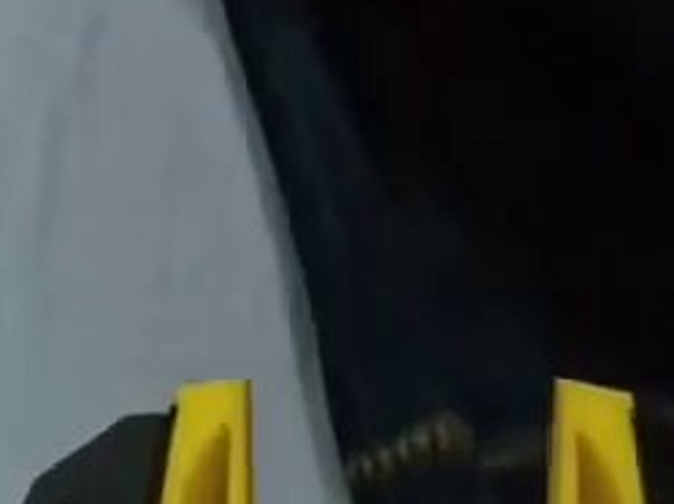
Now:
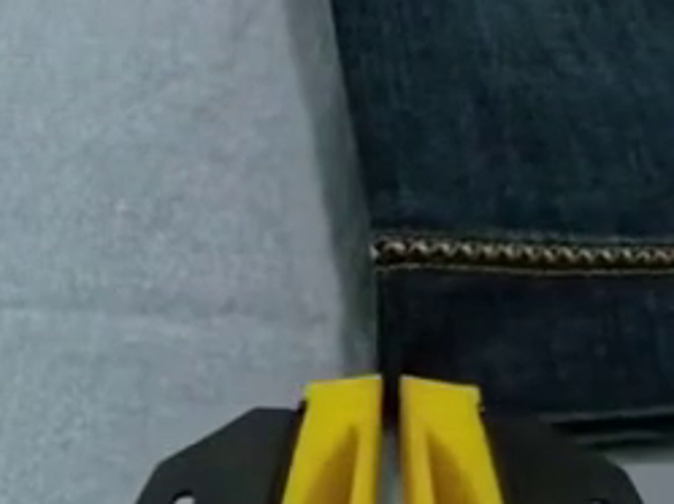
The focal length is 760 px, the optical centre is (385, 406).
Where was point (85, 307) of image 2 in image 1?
out of view
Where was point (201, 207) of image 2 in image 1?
[10, 297]
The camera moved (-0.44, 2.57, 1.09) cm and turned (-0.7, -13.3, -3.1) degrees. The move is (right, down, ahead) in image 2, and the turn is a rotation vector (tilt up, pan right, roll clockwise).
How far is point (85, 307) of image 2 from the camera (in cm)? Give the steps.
In image 1: out of view, so can't triangulate
Depth: about 26.7 cm
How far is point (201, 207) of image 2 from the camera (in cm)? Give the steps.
In image 1: (10, 297)
Lens distortion: too large to triangulate
Depth: about 28.4 cm
